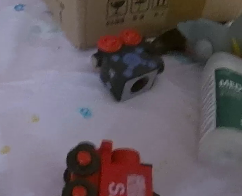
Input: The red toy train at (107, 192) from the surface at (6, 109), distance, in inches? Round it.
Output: 4 in
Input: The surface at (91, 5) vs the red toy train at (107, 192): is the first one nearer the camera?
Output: no
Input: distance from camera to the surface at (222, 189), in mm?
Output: 160 mm
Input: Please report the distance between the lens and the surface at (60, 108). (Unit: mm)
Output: 183 mm
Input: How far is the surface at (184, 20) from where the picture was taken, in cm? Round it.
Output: 26 cm
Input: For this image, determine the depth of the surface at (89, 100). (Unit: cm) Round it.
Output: 19 cm
